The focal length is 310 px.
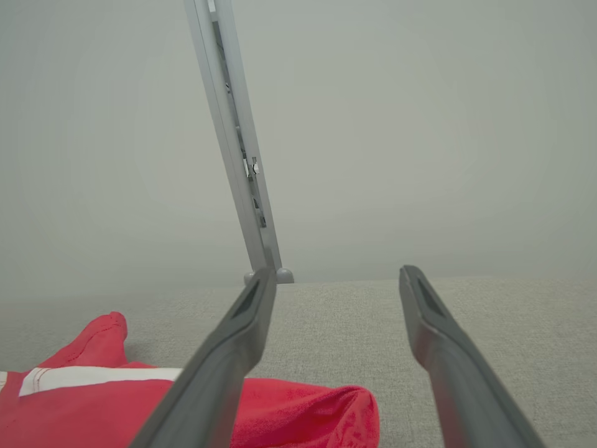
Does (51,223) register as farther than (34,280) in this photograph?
No

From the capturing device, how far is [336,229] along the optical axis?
67.1 cm

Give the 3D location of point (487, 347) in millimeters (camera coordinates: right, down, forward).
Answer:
(170, 111, 252)

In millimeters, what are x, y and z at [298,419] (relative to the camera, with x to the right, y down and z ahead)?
(-1, 105, 157)

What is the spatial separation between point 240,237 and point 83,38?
0.463m

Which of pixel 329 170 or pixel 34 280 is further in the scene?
pixel 34 280

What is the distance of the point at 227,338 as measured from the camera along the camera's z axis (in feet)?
0.254

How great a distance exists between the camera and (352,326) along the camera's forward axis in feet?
1.016

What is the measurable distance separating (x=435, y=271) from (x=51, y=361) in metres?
0.645

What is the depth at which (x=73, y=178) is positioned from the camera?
73.0 cm

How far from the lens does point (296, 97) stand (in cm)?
58.8

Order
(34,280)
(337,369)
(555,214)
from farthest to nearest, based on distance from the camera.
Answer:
(34,280), (555,214), (337,369)

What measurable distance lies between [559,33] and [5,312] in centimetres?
96.6

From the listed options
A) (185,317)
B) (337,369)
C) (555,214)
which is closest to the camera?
(337,369)

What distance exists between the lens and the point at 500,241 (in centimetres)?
60.1

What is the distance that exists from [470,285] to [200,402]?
38.6cm

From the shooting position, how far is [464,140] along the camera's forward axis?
549 millimetres

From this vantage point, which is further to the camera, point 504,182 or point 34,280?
point 34,280

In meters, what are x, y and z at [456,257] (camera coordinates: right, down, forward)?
(0.344, 0.073, 0.635)

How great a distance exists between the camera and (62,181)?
2.413ft

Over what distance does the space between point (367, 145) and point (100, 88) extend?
525 millimetres

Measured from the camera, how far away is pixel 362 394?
5.94 inches

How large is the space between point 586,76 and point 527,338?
49.6 cm
